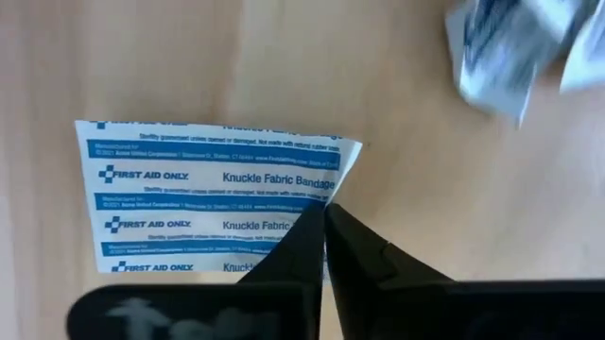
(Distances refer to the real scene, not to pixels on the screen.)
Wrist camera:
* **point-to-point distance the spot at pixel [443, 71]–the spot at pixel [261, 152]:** 6.0 cm
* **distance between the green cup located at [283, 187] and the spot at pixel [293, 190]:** no green cup in this image
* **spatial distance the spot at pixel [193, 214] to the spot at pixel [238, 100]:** 3.9 cm
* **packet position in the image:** [189, 193]
